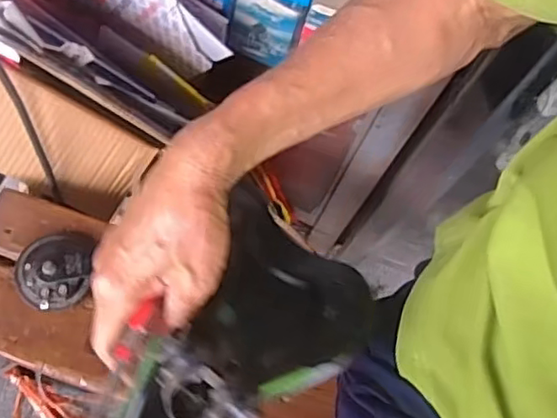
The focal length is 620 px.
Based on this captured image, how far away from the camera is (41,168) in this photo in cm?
58.2

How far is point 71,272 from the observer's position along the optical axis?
20.52 inches

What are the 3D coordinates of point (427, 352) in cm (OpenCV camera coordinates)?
(9.6, 9.4, 40.8)

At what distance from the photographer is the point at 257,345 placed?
38.7 centimetres

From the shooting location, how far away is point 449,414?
397 mm

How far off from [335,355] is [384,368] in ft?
0.20

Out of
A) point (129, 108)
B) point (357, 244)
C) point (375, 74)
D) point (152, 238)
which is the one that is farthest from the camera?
point (357, 244)

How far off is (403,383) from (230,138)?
21.3 centimetres

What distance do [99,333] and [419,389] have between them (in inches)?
8.24

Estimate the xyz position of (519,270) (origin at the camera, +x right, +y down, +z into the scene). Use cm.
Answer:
(13.2, 3.5, 35.4)

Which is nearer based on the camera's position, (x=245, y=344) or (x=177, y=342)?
(x=177, y=342)

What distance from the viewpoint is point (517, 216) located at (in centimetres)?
34.7

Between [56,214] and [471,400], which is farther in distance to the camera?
[56,214]

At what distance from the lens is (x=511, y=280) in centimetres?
35.8

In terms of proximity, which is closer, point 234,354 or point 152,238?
point 152,238

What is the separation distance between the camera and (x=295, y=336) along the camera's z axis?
1.288ft

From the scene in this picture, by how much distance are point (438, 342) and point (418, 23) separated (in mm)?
197

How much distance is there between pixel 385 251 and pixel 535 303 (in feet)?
1.90

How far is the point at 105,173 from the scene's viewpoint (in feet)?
2.00

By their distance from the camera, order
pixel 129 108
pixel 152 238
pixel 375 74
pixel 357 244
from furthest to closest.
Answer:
pixel 357 244
pixel 129 108
pixel 375 74
pixel 152 238

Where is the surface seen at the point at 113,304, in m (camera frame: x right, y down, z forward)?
(-0.090, 0.052, 0.330)

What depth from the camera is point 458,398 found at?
39.4 cm

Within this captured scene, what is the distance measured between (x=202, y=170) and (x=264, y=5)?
0.977 ft
